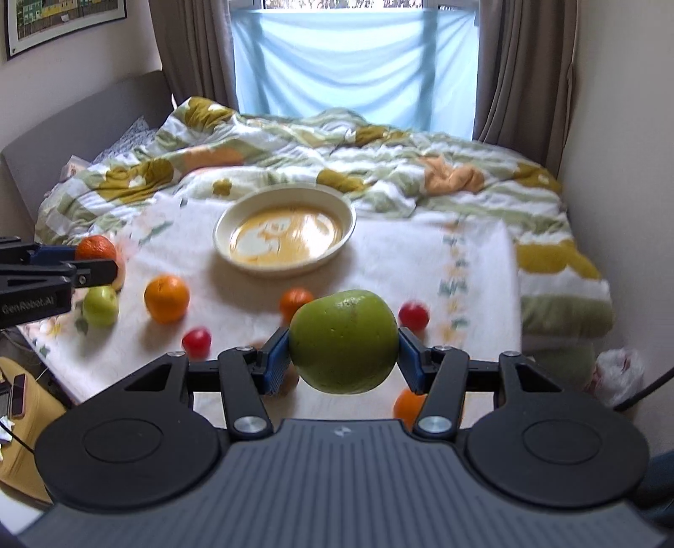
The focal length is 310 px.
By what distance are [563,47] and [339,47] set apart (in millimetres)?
1043

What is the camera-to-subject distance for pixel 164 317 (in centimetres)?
30.8

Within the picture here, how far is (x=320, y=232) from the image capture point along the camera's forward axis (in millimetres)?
435

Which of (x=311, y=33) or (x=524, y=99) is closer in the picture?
(x=524, y=99)

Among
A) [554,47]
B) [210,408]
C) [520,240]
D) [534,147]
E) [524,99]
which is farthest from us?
[534,147]

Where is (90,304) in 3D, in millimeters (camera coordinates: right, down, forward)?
(-308, 55, 293)

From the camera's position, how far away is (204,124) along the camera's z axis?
1.09 m

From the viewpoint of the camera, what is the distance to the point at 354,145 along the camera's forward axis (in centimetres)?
115.9

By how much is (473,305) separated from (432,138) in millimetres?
1013

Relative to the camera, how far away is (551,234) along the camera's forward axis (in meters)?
0.69

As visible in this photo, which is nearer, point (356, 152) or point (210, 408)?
point (210, 408)

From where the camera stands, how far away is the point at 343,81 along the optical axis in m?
1.41

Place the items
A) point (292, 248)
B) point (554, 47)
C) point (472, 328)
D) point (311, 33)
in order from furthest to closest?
1. point (311, 33)
2. point (554, 47)
3. point (292, 248)
4. point (472, 328)

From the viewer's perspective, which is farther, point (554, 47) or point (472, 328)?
point (554, 47)

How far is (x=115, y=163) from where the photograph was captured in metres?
0.96

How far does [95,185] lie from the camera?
0.85 metres

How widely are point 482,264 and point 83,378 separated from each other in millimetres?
520

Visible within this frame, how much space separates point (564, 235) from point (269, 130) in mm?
999

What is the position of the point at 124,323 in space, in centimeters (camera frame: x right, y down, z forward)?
(-27.3, 8.1, 32.3)

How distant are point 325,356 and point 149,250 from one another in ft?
1.43

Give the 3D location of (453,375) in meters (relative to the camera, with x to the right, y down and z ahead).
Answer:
(0.031, 0.032, 0.079)

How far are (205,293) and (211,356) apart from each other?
0.308 ft

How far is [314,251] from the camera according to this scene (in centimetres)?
40.4
